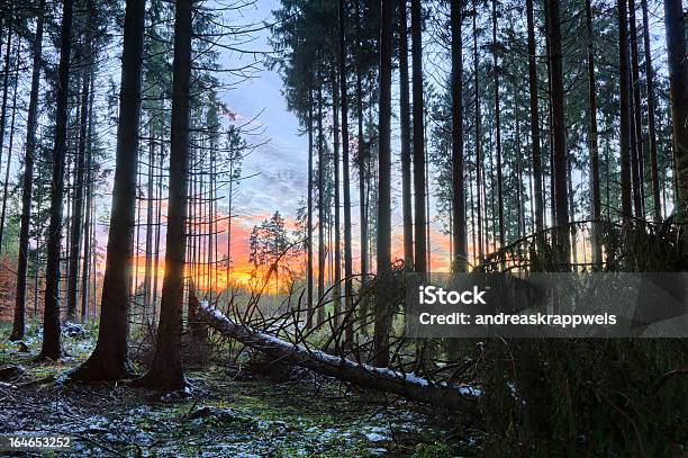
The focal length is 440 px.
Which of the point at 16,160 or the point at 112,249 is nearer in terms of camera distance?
the point at 112,249

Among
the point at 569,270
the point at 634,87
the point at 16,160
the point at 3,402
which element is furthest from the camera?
the point at 16,160

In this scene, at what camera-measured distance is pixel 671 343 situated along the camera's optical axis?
2.37m

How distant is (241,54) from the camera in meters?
7.22

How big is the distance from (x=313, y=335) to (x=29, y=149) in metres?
10.9

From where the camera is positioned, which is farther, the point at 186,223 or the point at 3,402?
the point at 186,223

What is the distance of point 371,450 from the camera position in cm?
429

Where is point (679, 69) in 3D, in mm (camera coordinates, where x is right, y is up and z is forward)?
(3868, 1840, 5062)

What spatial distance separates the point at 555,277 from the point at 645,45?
15.7m

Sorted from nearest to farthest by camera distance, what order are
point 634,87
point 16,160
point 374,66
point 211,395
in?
point 211,395 < point 634,87 < point 374,66 < point 16,160

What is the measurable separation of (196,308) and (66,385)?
400 centimetres

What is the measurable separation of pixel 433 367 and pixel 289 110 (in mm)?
16867

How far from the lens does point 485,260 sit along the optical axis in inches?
124

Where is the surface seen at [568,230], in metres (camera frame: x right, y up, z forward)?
(1.43, -0.01, 2.81)

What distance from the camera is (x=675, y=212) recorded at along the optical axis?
8.98ft

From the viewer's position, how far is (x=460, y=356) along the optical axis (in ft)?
11.2

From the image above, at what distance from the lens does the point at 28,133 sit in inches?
553

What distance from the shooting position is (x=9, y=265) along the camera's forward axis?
3303 centimetres

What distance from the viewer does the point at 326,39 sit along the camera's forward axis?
15773 millimetres

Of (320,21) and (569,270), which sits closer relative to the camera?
(569,270)

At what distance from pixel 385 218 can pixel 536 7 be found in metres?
9.87

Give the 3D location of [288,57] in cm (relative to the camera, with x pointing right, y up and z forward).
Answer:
(-222, 680, 1748)

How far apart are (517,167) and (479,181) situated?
668 cm
